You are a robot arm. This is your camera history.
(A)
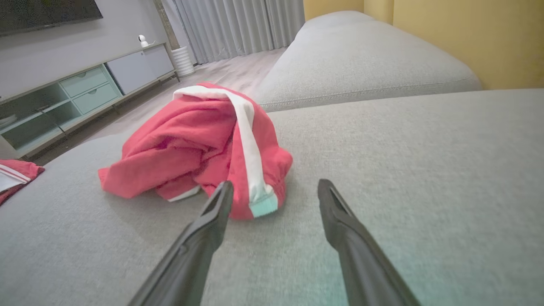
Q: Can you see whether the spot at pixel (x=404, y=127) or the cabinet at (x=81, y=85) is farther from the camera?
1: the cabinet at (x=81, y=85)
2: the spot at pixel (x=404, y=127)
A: 1
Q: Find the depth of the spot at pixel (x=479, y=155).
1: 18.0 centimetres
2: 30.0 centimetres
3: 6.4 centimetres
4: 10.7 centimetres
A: 1
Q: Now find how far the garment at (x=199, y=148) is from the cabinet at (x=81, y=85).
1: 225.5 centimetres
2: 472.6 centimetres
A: 1
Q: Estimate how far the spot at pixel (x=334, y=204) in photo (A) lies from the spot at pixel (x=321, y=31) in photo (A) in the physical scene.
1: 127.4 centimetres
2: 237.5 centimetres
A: 1
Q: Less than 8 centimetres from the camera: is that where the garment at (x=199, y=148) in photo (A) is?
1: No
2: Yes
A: 1
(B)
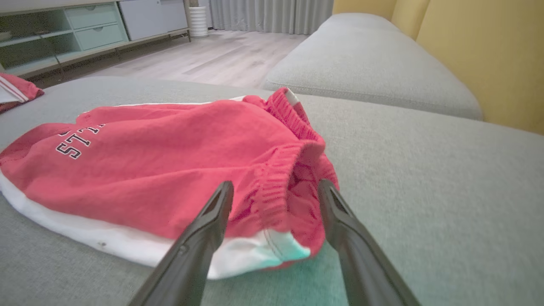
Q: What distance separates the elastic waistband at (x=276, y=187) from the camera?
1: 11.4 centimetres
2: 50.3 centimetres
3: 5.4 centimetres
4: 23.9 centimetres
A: 1
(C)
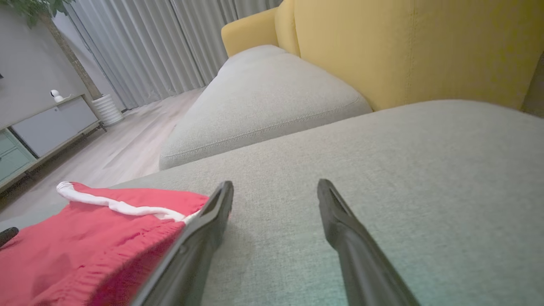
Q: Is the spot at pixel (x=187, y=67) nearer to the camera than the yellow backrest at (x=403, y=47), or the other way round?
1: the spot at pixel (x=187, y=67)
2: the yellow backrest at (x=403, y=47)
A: 2
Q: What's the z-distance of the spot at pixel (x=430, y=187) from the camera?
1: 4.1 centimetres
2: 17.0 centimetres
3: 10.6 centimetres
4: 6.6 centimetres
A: 2
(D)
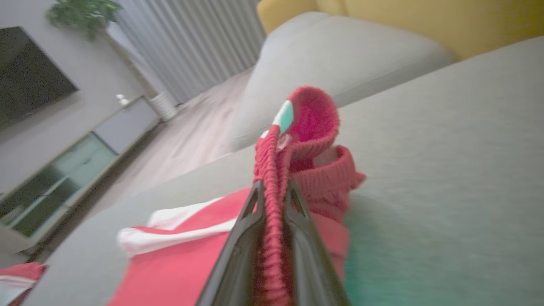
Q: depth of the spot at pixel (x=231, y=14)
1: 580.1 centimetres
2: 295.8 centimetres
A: 2
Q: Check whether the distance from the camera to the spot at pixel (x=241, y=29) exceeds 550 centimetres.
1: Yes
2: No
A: 2
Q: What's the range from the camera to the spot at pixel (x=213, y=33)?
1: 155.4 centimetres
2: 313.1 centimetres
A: 2
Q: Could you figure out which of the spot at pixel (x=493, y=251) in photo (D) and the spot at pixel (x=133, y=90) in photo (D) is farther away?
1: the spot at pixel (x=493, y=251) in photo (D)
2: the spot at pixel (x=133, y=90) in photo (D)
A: 2
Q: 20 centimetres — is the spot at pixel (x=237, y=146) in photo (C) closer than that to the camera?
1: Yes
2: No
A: 2
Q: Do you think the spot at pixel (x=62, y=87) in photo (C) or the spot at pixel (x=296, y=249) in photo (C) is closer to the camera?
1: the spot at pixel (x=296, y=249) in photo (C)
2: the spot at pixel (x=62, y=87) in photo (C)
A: 1
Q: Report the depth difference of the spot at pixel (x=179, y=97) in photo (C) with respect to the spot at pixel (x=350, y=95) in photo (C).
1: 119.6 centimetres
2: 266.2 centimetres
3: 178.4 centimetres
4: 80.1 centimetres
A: 2
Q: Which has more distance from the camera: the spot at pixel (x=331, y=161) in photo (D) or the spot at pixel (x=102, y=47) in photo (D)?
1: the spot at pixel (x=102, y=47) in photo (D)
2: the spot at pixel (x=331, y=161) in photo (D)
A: 1
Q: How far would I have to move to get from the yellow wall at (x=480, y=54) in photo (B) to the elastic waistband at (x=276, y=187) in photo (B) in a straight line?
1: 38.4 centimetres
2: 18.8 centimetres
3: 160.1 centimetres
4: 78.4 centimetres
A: 4
